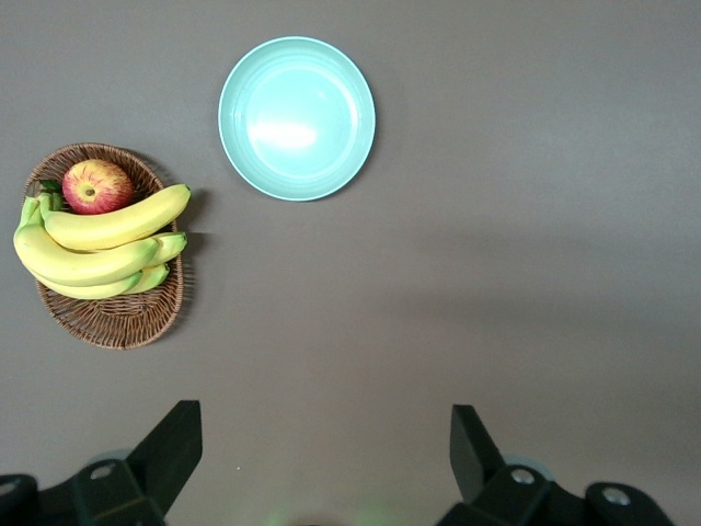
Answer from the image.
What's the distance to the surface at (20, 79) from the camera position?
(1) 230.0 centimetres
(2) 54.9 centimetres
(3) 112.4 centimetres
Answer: (2) 54.9 centimetres
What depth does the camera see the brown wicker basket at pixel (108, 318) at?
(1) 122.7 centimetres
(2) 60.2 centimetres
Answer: (2) 60.2 centimetres
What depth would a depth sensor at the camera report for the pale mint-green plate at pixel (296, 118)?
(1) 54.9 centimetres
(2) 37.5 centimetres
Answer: (1) 54.9 centimetres
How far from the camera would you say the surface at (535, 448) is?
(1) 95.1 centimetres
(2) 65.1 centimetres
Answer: (2) 65.1 centimetres
